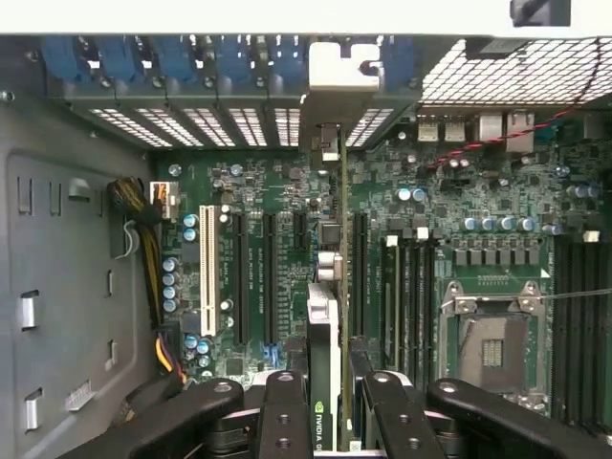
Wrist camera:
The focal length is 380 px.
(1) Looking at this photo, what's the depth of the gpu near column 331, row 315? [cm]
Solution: 13.3 cm.
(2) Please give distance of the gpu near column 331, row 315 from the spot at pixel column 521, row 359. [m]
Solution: 0.201 m.
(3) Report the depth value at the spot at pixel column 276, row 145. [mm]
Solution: 243 mm.
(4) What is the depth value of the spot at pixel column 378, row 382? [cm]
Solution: 10.7 cm.
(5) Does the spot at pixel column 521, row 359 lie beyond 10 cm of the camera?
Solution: Yes.
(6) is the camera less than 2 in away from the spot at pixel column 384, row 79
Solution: No.
